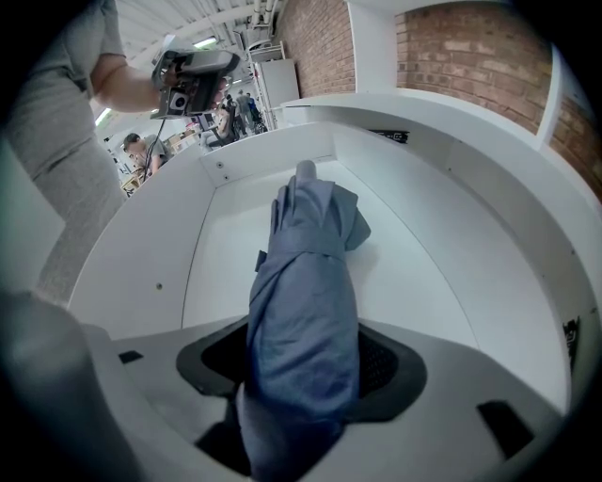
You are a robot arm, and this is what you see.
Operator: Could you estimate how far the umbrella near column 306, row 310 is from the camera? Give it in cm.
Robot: 7.4
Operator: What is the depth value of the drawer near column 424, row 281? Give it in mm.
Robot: 107
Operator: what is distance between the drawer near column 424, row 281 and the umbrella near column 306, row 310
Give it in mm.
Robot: 118
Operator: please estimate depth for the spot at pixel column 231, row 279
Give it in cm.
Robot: 14.3
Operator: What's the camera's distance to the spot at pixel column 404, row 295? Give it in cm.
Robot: 10.6
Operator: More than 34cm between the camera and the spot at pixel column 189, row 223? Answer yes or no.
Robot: No
